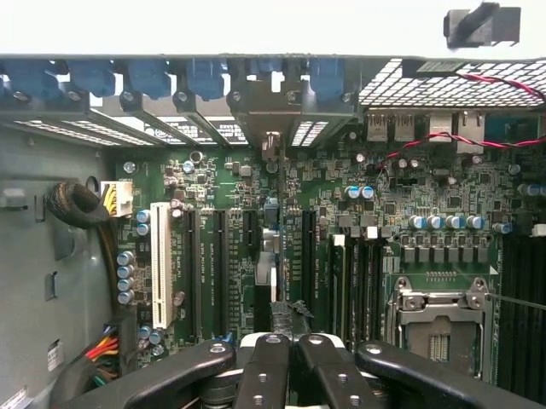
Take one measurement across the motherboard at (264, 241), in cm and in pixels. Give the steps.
Real size ~ 27.4 cm
Edges: (118, 235), (502, 252)
Apparent size = sqrt((502 - 118)**2 + (252 - 235)**2) = 384 px
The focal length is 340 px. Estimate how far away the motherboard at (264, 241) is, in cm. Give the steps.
Distance = focal length * real size / apparent size = 340 * 27.4 / 384 = 24.3 cm
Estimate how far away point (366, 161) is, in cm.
23.3
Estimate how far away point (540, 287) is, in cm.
23.7
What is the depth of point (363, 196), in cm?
23.1
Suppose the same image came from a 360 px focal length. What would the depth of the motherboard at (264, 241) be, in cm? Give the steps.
Distance = focal length * real size / apparent size = 360 * 27.4 / 384 = 25.7 cm
